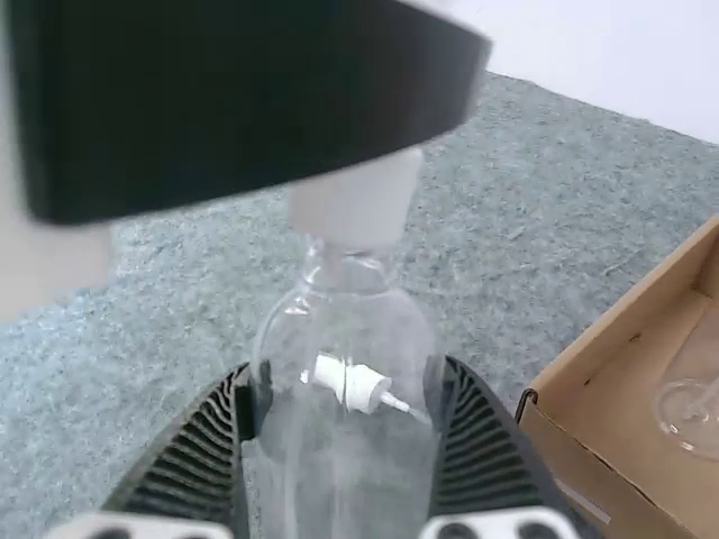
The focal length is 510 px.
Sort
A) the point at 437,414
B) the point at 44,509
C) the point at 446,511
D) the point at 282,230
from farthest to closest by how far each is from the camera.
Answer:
the point at 282,230 → the point at 44,509 → the point at 437,414 → the point at 446,511

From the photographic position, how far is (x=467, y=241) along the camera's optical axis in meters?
0.302

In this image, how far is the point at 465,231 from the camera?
30.7 centimetres

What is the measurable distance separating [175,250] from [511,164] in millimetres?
226

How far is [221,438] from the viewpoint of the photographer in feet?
0.327

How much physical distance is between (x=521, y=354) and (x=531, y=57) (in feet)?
0.988

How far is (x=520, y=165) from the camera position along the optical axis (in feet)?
1.120

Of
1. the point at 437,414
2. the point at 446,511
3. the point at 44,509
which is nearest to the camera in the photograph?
the point at 446,511

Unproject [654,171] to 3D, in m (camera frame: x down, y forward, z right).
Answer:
(-0.065, 0.332, 0.186)

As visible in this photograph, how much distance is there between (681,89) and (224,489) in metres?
0.424

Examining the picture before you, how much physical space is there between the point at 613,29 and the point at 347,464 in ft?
1.323

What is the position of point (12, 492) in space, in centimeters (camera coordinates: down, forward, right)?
(9.9, 22.5, -16.0)

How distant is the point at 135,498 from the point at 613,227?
0.963ft

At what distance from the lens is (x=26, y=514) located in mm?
219

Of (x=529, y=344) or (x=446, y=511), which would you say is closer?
(x=446, y=511)

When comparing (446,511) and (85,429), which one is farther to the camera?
(85,429)

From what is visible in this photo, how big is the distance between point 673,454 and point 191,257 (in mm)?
272

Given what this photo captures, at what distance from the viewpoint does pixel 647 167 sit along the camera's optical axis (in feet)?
1.096

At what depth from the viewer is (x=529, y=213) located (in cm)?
31.4

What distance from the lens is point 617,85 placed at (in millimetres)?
406

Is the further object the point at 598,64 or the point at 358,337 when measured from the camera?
the point at 598,64

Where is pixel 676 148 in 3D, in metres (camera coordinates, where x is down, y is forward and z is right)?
(-0.083, 0.344, 0.208)

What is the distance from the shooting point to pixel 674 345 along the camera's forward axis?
25.5 centimetres
